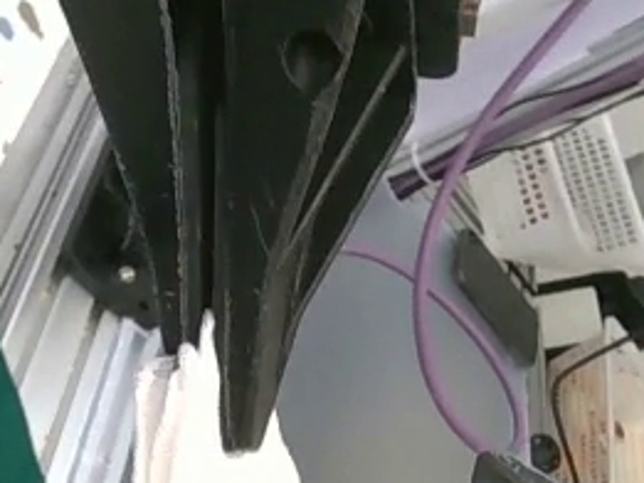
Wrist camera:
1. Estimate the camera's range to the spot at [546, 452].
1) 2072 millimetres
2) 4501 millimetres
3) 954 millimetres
3
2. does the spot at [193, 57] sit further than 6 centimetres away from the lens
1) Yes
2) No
1
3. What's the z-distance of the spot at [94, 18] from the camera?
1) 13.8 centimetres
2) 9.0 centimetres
1
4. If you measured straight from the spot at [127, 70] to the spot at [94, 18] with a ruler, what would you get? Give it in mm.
9 millimetres
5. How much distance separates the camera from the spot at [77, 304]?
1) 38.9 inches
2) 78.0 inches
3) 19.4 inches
3
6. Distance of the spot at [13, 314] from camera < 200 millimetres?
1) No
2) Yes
1
